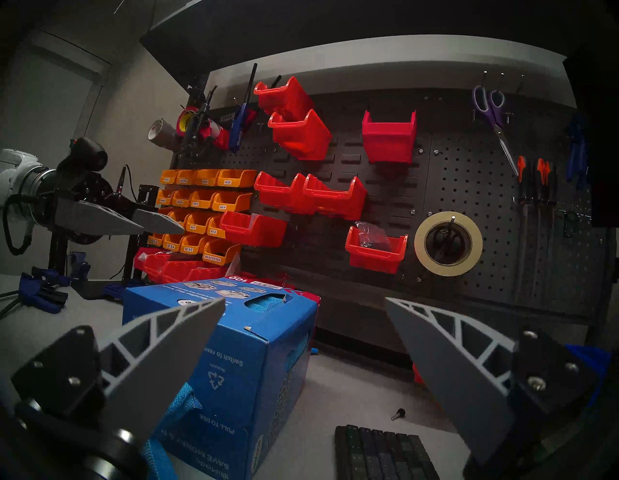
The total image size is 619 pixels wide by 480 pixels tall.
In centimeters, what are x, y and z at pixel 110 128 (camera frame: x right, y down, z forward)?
(-145.4, -81.6, 149.7)

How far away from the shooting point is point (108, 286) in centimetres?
61.5

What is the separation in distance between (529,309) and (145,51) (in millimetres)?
2524

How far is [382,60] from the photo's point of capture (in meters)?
0.722

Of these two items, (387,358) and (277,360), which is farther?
(387,358)

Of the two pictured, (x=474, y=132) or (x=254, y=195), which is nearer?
(x=474, y=132)

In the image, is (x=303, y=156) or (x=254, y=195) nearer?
(x=303, y=156)

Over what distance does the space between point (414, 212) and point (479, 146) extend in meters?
0.218

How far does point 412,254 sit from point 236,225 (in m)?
0.436

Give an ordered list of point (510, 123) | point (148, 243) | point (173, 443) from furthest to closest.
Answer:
1. point (148, 243)
2. point (510, 123)
3. point (173, 443)

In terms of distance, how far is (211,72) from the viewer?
41.70 inches

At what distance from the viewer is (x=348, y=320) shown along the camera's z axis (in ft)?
1.791

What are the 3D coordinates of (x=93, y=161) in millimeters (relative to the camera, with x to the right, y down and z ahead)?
(-239, -86, 226)

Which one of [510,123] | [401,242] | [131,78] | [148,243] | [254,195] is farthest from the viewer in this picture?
[131,78]

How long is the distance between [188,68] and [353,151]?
2.657ft

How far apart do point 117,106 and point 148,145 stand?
0.749 m

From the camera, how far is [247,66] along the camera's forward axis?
97.3cm

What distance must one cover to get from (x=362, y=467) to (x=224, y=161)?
869 mm

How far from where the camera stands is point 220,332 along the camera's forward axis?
209 mm

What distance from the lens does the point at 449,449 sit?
27.9 cm

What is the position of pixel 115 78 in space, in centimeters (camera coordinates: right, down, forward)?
(-163.6, -137.5, 162.1)

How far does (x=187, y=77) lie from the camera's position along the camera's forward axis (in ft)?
2.936

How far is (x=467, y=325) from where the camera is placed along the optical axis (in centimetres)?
7.1
